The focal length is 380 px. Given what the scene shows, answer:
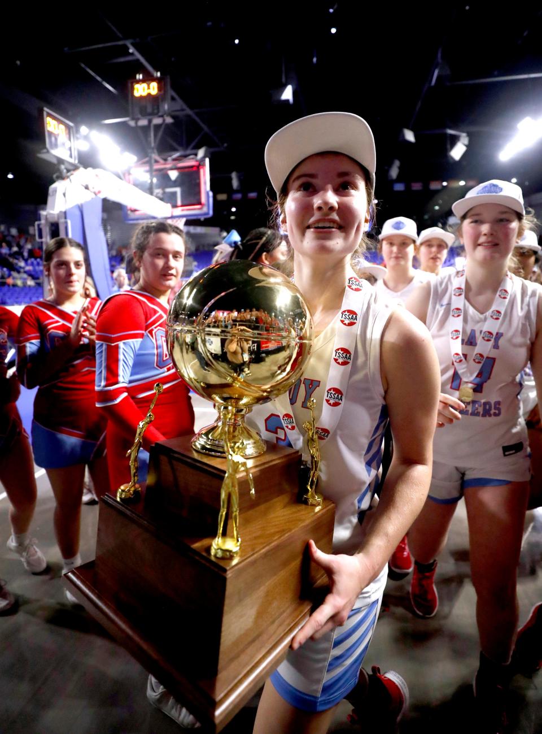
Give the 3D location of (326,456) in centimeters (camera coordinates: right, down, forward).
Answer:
(13, 21, 90)

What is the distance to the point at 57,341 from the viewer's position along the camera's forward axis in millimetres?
2201

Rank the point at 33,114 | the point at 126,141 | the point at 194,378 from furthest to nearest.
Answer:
the point at 126,141
the point at 33,114
the point at 194,378

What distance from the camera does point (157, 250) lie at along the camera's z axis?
6.02 feet

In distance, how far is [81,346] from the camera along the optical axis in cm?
227

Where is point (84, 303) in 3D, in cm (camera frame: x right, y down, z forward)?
(-114, -39, 231)

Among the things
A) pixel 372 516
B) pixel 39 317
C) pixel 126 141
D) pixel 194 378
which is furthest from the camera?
pixel 126 141

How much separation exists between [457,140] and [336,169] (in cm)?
1367

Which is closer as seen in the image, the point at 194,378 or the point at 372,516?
the point at 194,378

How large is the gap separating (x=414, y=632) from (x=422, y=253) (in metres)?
3.74

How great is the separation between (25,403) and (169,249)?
140 inches

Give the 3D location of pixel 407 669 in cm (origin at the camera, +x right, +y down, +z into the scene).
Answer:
(69, 153, 191)

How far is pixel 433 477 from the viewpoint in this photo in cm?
189

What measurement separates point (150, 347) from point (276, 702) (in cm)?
134

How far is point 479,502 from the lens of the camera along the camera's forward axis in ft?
5.65

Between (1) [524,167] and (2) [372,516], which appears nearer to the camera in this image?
(2) [372,516]

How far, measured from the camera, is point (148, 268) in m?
1.84

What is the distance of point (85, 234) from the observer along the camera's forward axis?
6000 millimetres

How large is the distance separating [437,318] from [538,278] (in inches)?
127

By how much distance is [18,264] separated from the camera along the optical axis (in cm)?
1427

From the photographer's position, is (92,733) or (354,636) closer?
(354,636)

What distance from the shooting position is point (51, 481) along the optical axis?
2205 millimetres

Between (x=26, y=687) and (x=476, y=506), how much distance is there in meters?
2.25
